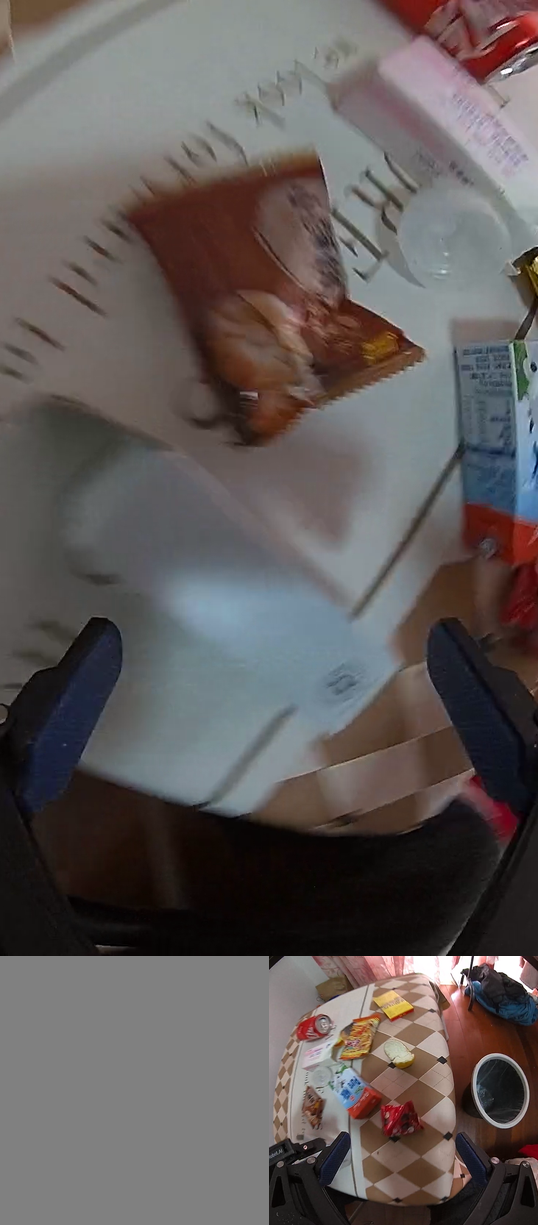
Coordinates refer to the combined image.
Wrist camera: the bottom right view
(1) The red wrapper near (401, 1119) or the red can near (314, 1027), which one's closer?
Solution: Should be the red wrapper.
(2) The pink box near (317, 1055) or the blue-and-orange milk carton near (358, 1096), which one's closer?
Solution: Should be the blue-and-orange milk carton.
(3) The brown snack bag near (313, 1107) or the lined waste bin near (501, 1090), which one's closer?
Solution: Should be the brown snack bag.
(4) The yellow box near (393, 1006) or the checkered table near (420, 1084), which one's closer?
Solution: Should be the checkered table.
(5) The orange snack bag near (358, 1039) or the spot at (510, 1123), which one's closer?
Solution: Should be the orange snack bag near (358, 1039).
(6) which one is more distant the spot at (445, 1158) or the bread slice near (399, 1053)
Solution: The bread slice near (399, 1053), by depth.
